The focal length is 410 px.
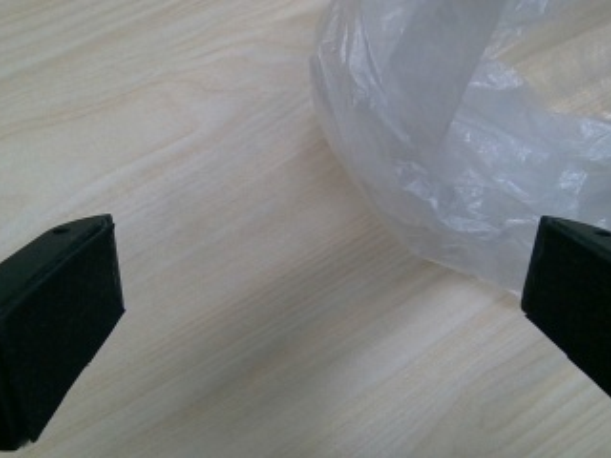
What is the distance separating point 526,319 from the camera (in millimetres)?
169

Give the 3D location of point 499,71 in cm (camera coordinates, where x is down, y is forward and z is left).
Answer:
(-7.3, 19.3, -8.9)

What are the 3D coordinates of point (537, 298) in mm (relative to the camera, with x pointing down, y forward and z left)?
(15, 91, -50)

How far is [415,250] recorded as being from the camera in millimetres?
167

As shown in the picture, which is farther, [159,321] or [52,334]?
[159,321]

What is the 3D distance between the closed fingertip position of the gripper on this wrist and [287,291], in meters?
0.052

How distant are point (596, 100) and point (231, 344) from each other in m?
0.199

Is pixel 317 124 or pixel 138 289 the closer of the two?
pixel 138 289

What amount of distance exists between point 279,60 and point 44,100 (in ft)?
0.330

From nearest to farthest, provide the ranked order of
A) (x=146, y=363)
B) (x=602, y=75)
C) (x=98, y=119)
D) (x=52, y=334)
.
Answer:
(x=52, y=334) < (x=146, y=363) < (x=98, y=119) < (x=602, y=75)

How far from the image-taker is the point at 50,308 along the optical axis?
2.60 inches

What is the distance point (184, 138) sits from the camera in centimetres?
17.0

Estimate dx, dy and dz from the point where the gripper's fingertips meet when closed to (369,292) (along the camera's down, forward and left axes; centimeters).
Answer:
(1.9, 5.1, -1.8)

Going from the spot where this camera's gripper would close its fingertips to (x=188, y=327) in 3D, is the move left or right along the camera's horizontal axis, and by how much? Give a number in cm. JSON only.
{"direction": "left", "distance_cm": 5.0}

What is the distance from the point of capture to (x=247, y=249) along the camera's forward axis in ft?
0.530

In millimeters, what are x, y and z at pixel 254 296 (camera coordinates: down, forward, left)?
(26, 158, 20)

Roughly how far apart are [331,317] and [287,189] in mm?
54

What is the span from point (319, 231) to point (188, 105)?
7.7 cm

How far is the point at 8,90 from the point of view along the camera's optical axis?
166mm

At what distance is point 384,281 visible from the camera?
0.542 feet

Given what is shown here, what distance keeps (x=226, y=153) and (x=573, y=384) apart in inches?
6.53

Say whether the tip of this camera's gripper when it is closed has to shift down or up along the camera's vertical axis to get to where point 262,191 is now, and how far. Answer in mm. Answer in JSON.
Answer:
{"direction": "up", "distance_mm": 22}

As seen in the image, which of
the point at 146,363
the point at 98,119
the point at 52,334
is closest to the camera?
the point at 52,334

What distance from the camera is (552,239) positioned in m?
0.086

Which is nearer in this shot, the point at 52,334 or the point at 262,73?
the point at 52,334

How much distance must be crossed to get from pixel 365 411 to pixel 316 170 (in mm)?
95

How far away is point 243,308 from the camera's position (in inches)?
6.14
